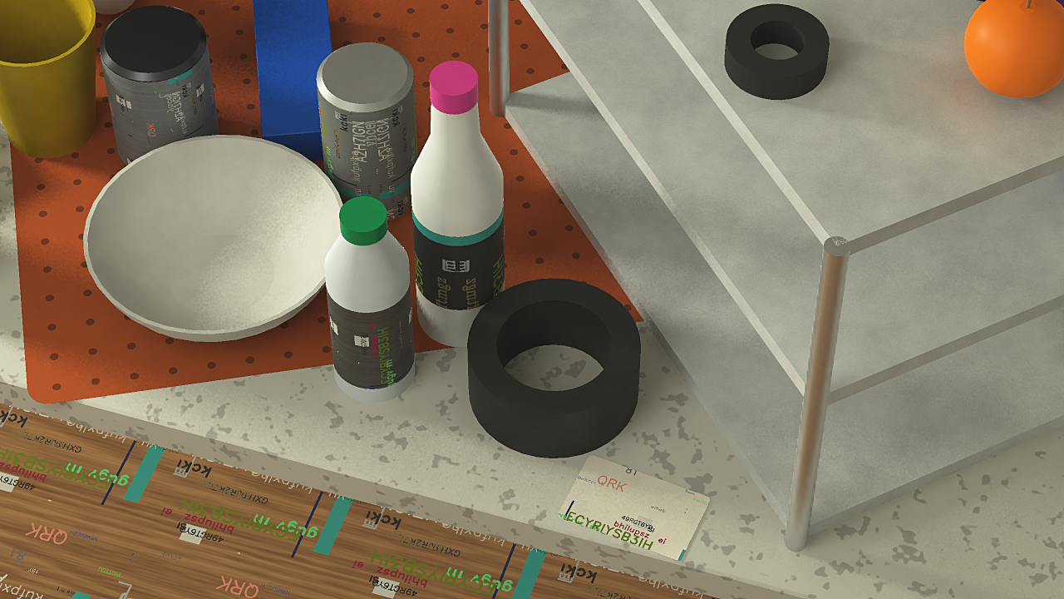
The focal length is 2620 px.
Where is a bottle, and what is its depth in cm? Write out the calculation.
Location: (456, 211)
Edge pixels: (412, 204), (503, 203)
Size in pixels = √((503 - 412)² + (204 - 203)²) = 91 px
True size ≈ 5.9 cm
Depth = focal length × true size / size in pixels = 2620 × 5.9 / 91 = 169.9 cm
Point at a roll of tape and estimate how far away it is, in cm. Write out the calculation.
Location: (774, 71)
Edge pixels: (725, 47), (827, 56)
Size in pixels = √((827 - 725)² + (56 - 47)²) = 102 px
True size ≈ 5.9 cm
Depth = focal length × true size / size in pixels = 2620 × 5.9 / 102 = 151.5 cm
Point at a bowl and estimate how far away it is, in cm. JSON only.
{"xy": [213, 237], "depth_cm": 183.6}
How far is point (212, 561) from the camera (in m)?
2.791
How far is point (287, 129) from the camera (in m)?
1.865
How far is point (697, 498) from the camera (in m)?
1.700
